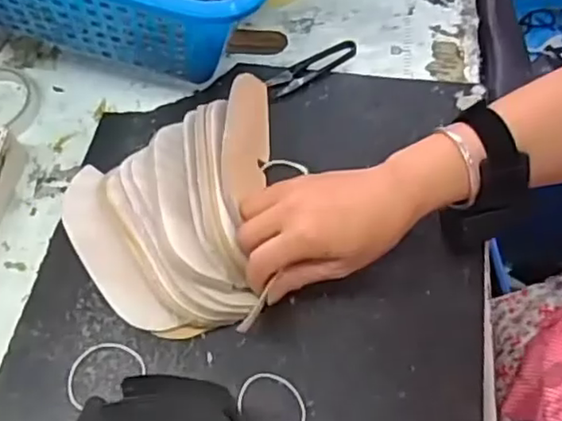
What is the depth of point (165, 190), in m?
0.462
